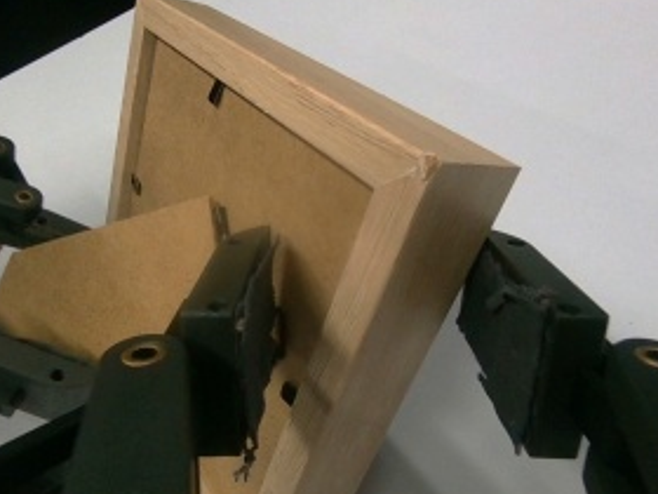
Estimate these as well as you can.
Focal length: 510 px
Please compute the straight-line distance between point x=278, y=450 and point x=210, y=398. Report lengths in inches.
0.9 in

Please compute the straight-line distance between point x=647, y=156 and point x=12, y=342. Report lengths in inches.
9.0 in

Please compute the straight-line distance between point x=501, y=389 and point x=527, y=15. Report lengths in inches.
10.6 in

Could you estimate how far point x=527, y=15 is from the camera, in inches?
11.4 in

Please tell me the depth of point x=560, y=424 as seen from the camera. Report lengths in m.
0.075 m

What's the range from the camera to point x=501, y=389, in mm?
85 mm

